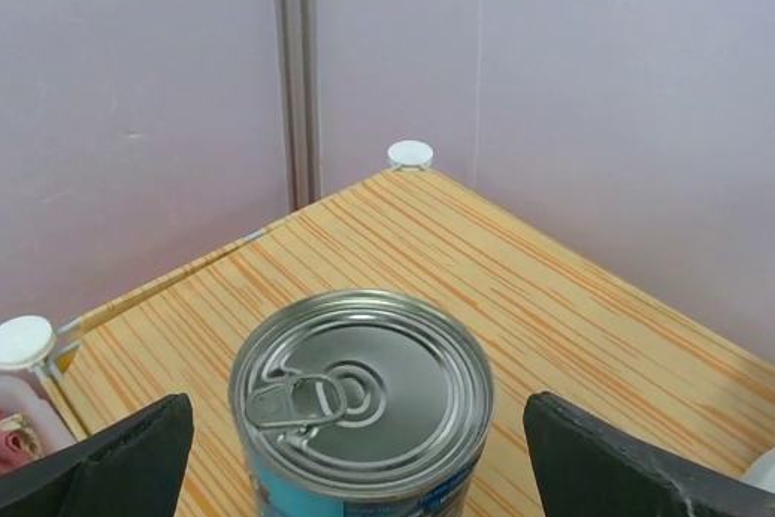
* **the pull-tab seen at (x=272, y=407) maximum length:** 3.2 centimetres
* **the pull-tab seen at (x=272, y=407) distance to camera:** 18.2 centimetres
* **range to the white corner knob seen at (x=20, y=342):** 32.5 centimetres
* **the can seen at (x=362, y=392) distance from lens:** 19.0 centimetres
